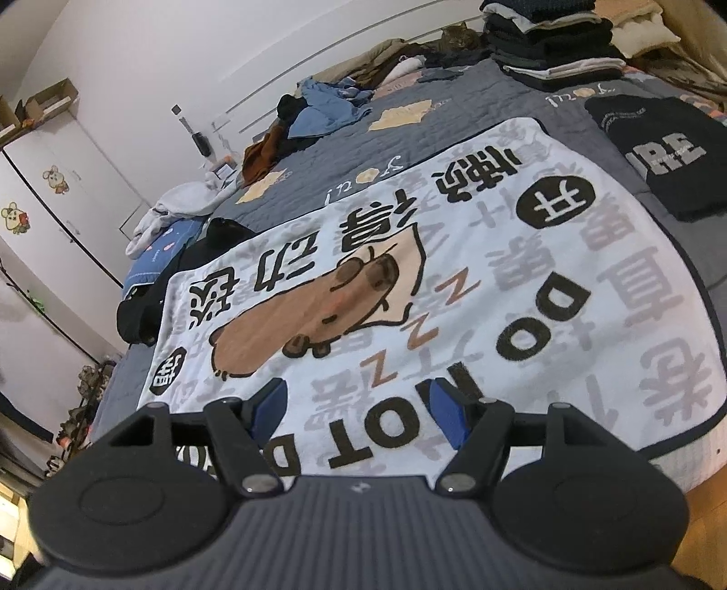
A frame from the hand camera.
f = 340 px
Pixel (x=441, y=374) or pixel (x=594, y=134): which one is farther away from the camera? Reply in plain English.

Pixel (x=594, y=134) is farther.

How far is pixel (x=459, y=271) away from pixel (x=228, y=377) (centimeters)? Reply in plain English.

35.2 cm

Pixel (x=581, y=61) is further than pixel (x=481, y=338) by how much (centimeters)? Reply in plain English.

By about 20.7 cm.

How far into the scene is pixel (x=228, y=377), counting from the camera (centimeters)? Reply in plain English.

46.7 cm from the camera.

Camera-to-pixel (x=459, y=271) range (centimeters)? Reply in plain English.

It's 38.4 cm away.

